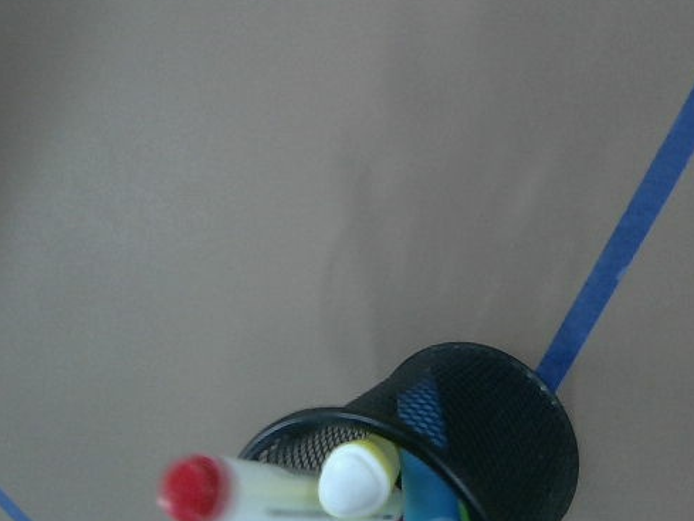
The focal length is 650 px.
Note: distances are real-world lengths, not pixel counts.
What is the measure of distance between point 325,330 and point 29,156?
0.667ft

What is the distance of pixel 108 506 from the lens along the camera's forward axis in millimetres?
367

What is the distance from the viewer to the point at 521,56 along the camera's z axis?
0.232m

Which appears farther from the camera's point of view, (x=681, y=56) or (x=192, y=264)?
(x=192, y=264)

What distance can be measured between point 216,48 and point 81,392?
199mm

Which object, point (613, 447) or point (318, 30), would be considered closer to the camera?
point (613, 447)

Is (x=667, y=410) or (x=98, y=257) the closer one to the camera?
(x=667, y=410)

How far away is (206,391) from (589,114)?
215mm

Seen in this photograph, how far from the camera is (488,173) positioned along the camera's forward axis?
0.243 m

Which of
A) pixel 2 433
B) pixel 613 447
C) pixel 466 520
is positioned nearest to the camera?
pixel 466 520

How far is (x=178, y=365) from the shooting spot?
0.331m

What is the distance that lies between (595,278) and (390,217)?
83 mm

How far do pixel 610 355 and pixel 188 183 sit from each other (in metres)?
0.202

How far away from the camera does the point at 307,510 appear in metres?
0.179

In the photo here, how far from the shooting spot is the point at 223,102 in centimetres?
29.9

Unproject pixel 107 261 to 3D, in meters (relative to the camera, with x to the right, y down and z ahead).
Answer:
(-0.123, 0.000, 0.346)

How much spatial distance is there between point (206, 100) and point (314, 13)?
6.7 cm

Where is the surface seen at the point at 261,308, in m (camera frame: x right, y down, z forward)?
(-0.038, 0.022, 0.302)

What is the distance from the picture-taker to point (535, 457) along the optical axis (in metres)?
0.217

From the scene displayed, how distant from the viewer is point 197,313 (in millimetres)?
321

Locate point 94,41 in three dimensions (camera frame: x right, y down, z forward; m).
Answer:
(-0.128, -0.111, 0.334)

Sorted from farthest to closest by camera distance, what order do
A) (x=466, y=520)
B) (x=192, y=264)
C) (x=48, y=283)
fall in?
(x=48, y=283)
(x=192, y=264)
(x=466, y=520)

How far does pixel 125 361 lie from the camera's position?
0.348 meters
